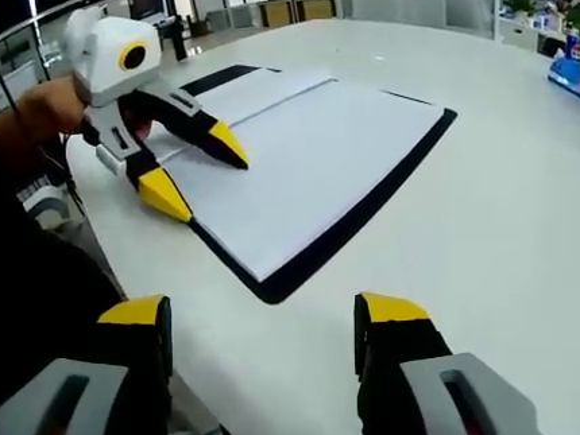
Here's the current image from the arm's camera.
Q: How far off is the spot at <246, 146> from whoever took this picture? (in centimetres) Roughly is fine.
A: Looks like 28 centimetres.
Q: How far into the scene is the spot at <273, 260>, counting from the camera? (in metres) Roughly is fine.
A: Close to 0.18 metres.
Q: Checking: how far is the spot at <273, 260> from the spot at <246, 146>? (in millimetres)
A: I'd say 149 millimetres.
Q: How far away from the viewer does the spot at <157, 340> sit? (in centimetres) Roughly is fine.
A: I'd estimate 8 centimetres.
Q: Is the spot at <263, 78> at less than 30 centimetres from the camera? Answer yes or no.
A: No
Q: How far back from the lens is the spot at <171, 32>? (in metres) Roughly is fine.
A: 0.68 metres from the camera.
